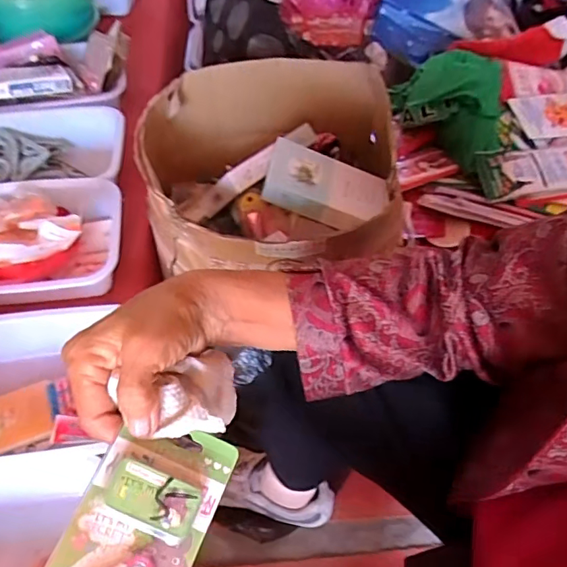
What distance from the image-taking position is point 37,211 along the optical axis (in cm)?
76.2

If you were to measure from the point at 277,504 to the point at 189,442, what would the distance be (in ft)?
1.45

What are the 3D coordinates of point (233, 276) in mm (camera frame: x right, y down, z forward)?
(-34, -1, 320)

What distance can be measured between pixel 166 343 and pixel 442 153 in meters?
0.93

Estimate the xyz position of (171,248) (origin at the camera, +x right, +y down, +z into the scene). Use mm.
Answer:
(-172, -44, 748)

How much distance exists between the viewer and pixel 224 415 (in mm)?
324

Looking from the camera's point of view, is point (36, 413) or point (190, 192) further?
point (190, 192)

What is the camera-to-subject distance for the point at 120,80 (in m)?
1.02

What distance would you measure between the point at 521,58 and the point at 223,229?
75.7 cm

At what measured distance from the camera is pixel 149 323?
0.893 ft

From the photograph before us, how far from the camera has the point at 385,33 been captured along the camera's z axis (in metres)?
1.33

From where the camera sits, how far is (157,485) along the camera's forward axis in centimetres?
24.5

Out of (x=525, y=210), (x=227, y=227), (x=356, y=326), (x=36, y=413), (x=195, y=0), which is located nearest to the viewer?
(x=356, y=326)

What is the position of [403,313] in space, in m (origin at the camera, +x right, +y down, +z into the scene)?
(0.080, 0.024, 0.333)

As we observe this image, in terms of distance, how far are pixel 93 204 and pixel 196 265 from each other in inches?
9.02

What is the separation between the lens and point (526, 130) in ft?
3.33

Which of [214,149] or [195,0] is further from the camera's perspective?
[195,0]

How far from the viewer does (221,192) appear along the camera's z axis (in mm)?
811

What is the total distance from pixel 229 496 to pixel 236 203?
0.45 meters

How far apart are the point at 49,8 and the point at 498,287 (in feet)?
3.77

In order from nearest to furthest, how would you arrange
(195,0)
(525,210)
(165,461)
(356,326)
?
(165,461) → (356,326) → (525,210) → (195,0)

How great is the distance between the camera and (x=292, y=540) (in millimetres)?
684

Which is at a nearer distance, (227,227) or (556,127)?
(227,227)
